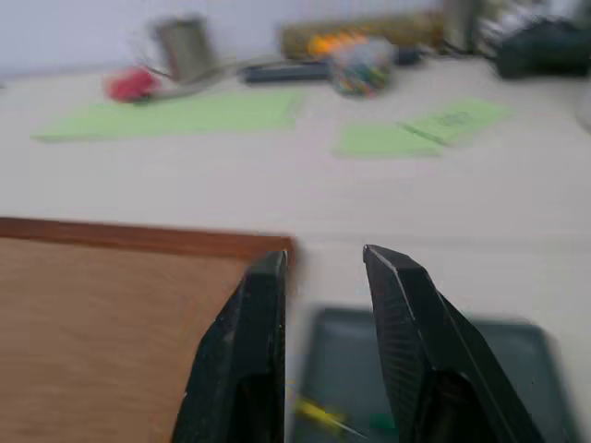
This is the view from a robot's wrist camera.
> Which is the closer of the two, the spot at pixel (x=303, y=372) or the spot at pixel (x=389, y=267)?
The spot at pixel (x=389, y=267)
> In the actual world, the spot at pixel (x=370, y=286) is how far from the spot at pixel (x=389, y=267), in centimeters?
Around 1.8 centimeters
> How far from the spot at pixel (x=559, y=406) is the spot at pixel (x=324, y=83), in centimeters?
Around 37.3 centimeters
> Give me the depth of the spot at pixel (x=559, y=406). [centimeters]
Around 12.1 centimeters
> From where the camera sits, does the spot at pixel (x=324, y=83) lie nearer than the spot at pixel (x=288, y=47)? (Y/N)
Y
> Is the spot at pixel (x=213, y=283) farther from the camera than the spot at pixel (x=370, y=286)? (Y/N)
Y
